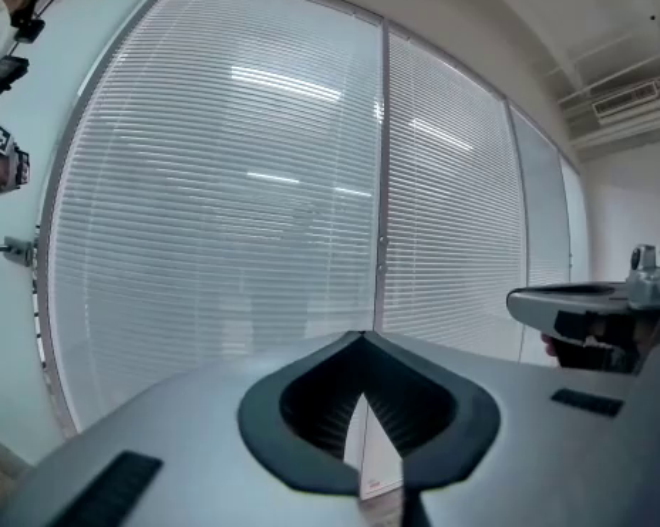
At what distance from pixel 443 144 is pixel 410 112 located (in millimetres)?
198

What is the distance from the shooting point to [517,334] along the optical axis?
0.908 meters

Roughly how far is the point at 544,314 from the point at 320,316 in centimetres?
56.2

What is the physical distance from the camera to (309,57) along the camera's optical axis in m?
0.580

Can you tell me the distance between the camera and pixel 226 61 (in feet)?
1.658

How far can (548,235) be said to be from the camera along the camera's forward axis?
0.992m

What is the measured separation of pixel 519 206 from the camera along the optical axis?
906 millimetres

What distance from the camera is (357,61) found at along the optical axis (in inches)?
24.75

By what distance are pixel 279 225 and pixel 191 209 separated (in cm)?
24.6

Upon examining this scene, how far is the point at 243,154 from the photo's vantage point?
0.555 metres

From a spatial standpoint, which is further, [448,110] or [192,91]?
[448,110]

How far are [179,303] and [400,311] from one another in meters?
0.662

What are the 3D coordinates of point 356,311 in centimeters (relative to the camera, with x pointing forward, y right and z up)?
(66.3, 7.9, -15.1)

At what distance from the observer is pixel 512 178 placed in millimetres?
892

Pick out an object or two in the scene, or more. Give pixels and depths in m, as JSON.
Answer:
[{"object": "blinds", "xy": [218, 229], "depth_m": 0.552}]

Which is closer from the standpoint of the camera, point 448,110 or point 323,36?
point 323,36

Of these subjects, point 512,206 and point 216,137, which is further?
point 512,206

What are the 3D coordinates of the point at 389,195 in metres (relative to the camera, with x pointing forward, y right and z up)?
(0.680, 0.198, 0.231)
